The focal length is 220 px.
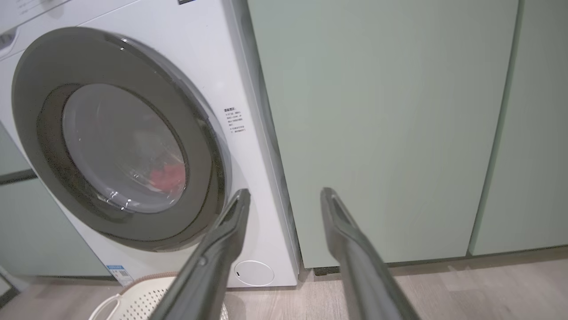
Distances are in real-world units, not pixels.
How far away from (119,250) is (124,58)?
1.852 ft

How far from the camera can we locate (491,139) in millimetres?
415

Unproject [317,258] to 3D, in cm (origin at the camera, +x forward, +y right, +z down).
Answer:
(59.7, 9.0, 22.1)

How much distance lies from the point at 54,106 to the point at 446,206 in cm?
88.7

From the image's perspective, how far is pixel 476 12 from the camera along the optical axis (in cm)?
32.5

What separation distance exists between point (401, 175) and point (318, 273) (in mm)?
404

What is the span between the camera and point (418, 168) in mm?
454

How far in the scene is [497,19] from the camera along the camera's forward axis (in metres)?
0.33

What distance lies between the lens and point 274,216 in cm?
52.4

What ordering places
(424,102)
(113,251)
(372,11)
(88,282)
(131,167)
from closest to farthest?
(372,11)
(424,102)
(131,167)
(113,251)
(88,282)

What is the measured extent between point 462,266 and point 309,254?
0.46 m

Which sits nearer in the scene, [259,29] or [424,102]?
[259,29]

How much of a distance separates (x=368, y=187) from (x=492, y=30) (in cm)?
33.8

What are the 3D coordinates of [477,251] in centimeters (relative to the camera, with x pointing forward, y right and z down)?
(54.8, 49.8, 18.9)

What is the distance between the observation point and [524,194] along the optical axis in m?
0.46

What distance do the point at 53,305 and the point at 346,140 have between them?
4.036ft

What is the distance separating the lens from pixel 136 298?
0.61m

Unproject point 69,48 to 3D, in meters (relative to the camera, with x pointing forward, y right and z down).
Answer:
(0.357, -0.378, -0.228)

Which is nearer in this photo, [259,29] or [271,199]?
[259,29]

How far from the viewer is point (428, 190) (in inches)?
18.77

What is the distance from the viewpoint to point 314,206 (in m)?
0.52

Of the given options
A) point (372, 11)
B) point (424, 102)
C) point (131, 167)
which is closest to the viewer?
point (372, 11)

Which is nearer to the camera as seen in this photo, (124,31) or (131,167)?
(124,31)
